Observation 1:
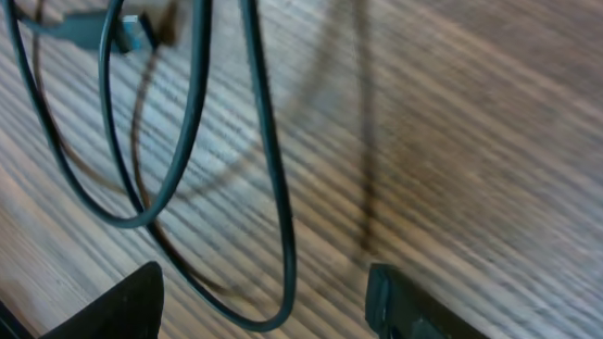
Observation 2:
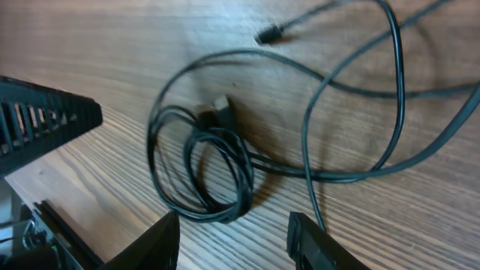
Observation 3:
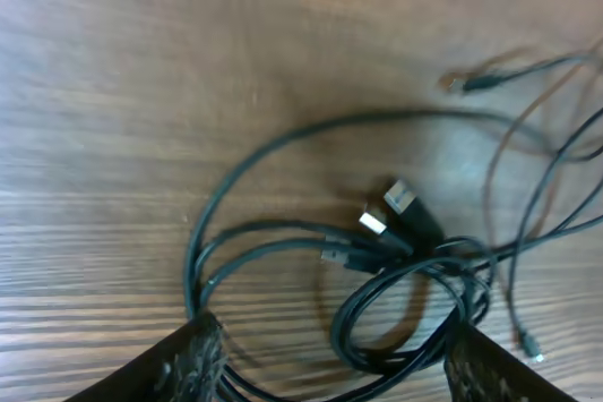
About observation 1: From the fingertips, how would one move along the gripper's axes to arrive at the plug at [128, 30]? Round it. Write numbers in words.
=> left two inches; up two inches; forward two inches
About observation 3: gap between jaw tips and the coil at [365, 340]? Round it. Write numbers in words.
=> five inches
